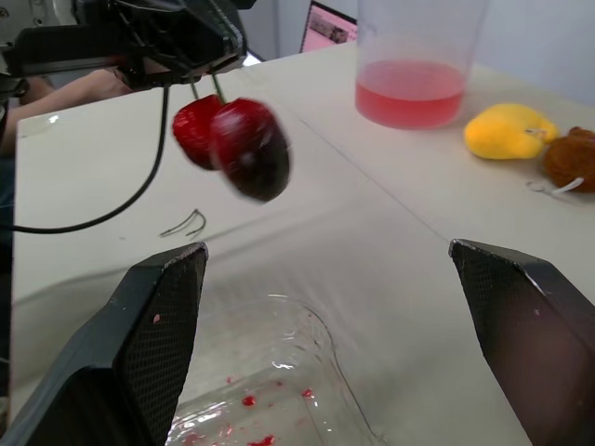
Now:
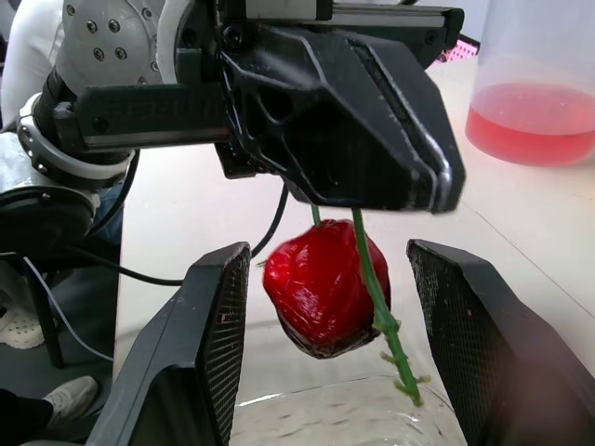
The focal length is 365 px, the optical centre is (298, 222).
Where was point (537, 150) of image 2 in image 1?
[413, 115]
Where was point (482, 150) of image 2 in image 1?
[369, 118]
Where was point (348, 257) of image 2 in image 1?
moved
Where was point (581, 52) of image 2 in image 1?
[434, 28]
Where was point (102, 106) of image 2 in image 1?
moved
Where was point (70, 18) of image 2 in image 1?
out of view
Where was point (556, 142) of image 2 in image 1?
[427, 108]
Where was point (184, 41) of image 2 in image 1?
out of view
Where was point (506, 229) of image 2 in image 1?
[385, 182]
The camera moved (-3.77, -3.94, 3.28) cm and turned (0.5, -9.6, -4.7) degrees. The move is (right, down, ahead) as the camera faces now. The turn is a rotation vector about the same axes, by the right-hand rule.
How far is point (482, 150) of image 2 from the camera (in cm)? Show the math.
Same point in image 1: (369, 118)
Lens distortion: small
Without the rotation = (369, 118) rotated by (-0.5, 9.6, 4.7) degrees = (444, 125)
Disparity in x = 444 - 482 = -38 px
Pixels from centre = 444 - 298 = 146 px
Depth = (focal length * move right - pixels from centre * move ahead) / disparity = (365 * (-3.77) - 146 * 3.28) / (-38) = (-1376.05 - 478.88) / (-38) = -1854.93 / (-38) = 48.8 cm
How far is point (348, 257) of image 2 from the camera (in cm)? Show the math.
Same point in image 1: it moved, so can't triangulate
Estimated depth: about 8.1 cm
